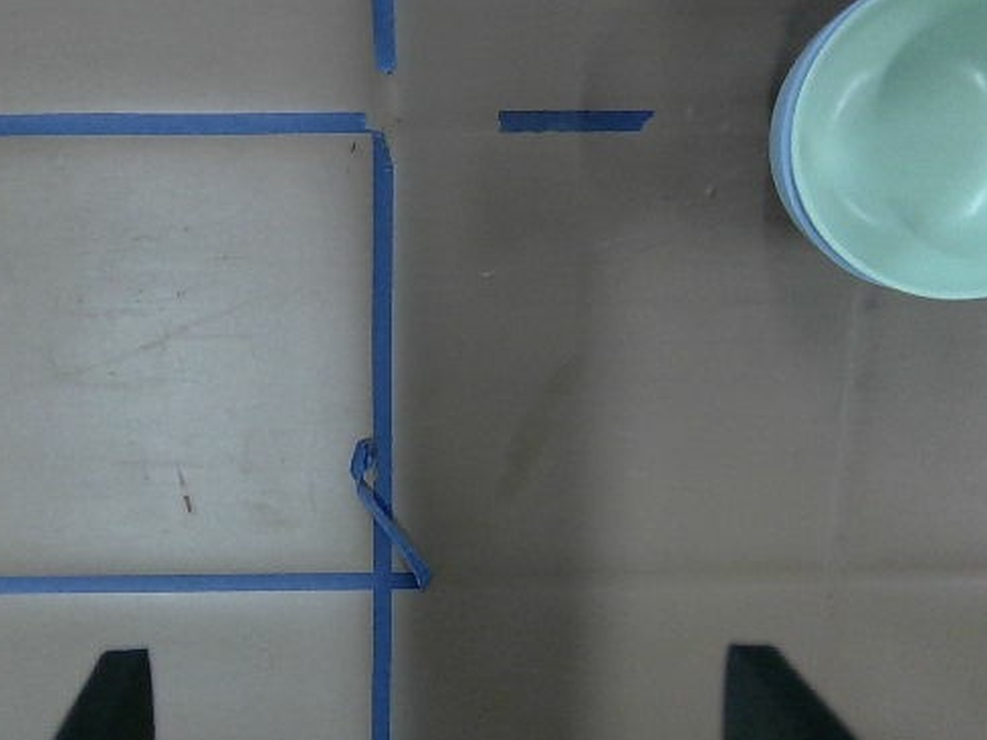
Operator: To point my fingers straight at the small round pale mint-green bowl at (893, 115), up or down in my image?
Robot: up
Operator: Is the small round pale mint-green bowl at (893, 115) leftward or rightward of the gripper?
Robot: right
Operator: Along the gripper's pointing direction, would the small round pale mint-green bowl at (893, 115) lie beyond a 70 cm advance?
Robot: no
